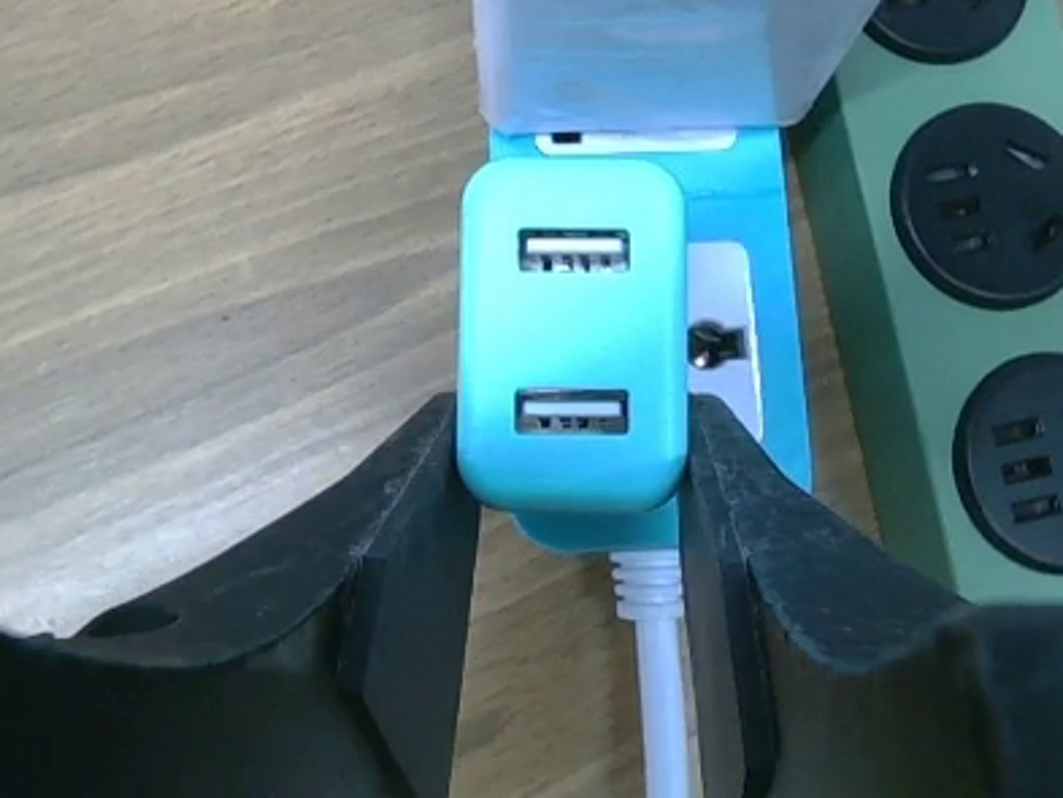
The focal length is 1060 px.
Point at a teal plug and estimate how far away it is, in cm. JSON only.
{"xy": [574, 242], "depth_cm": 11.8}
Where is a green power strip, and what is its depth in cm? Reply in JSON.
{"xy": [1012, 415], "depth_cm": 17.4}
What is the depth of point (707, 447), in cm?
11.8
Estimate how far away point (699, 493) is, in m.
0.11
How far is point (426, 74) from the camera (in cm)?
20.4
